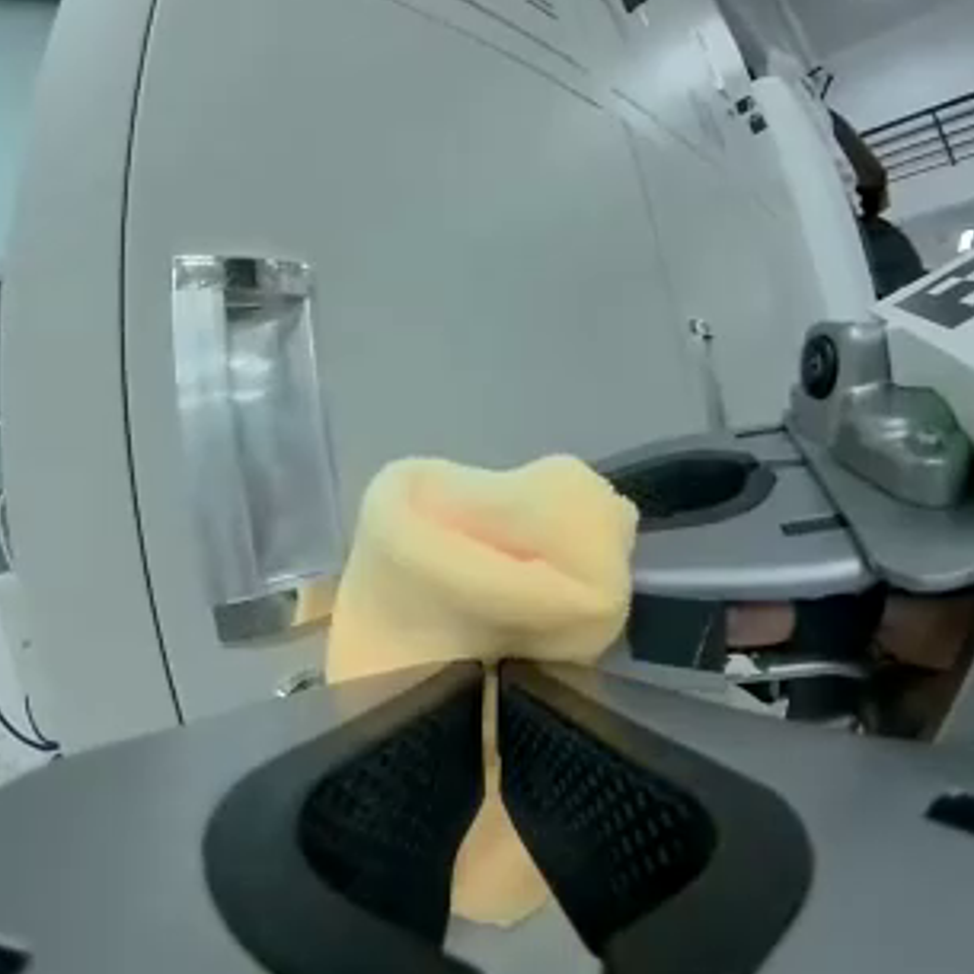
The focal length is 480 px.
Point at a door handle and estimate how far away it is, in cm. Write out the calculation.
Location: (257, 442)
Edges: (179, 438), (325, 419)
Size in pixels = √((325 - 179)² + (438 - 419)²) = 147 px
Real size ≈ 4.2 cm
Distance = focal length × real size / size in pixels = 480 × 4.2 / 147 = 13.7 cm
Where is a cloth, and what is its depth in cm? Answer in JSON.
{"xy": [480, 563], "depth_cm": 8.0}
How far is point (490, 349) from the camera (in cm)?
19.3
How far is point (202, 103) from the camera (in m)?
0.125
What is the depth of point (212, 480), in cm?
12.0
